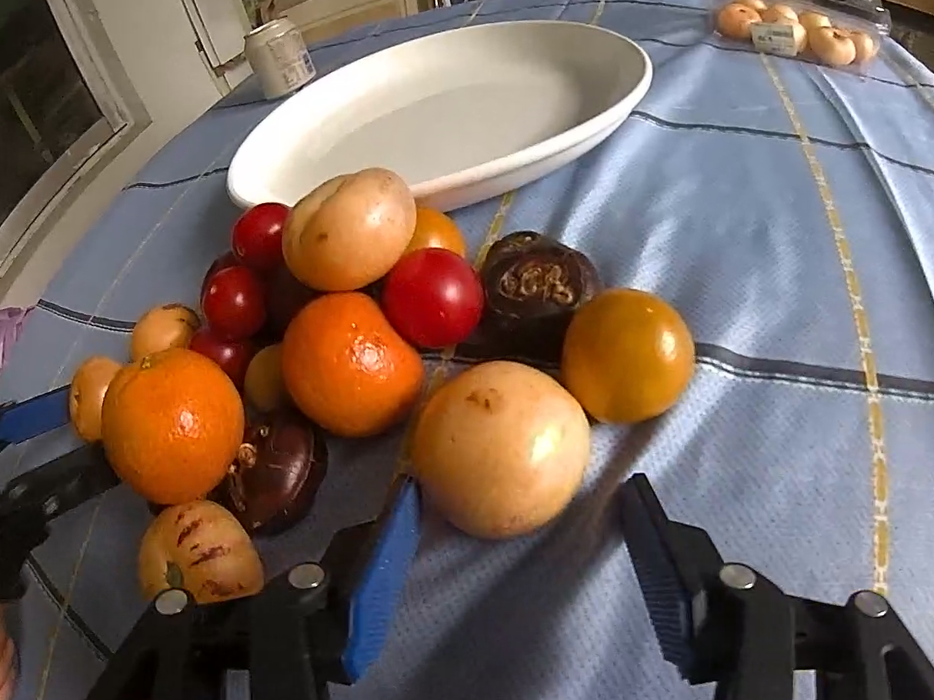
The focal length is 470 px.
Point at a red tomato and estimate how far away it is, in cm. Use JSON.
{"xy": [431, 294], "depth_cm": 13.1}
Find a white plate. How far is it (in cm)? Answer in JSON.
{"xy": [478, 110], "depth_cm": 26.6}
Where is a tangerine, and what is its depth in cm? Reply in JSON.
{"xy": [349, 371], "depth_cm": 12.5}
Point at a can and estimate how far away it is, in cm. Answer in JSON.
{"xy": [277, 55], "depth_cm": 36.7}
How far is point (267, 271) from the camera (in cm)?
15.6
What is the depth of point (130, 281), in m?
0.260
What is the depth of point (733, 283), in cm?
16.2
